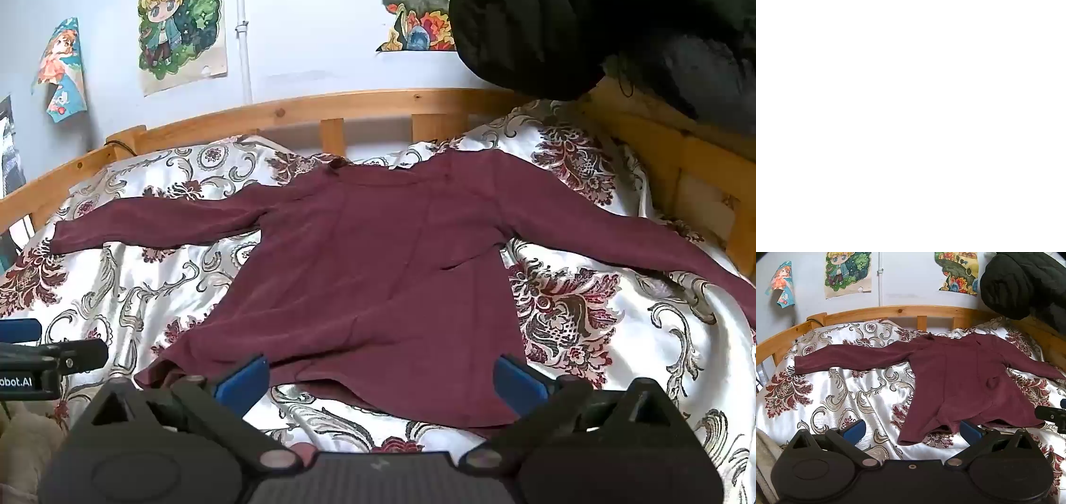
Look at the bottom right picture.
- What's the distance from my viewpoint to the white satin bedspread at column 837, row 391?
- 0.354 meters
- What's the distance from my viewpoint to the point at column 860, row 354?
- 0.473 meters
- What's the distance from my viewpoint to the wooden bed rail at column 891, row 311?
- 0.657 meters
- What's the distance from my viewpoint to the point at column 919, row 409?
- 0.329 meters
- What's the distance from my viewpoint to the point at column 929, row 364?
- 0.468 meters
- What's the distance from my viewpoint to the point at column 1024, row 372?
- 0.408 meters
